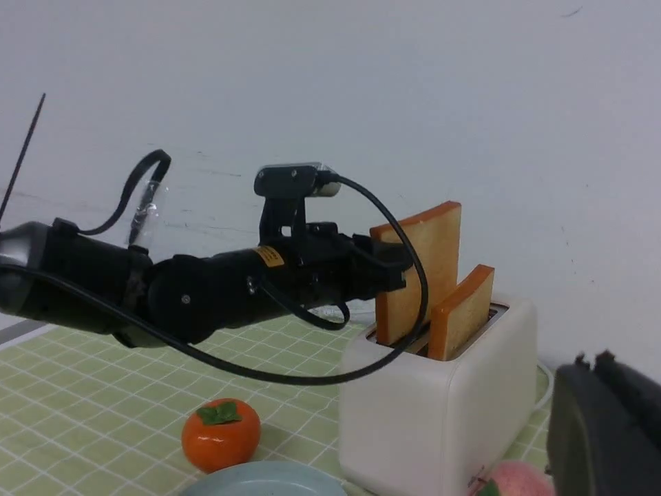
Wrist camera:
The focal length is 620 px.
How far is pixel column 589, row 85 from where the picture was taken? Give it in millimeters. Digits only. 727
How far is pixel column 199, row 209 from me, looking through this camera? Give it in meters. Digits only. 1.165
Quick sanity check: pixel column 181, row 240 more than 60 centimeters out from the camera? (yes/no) yes
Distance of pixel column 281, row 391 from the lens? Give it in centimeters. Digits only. 81.9
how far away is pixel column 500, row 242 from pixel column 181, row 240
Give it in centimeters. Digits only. 64.8
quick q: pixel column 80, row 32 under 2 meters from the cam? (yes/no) yes
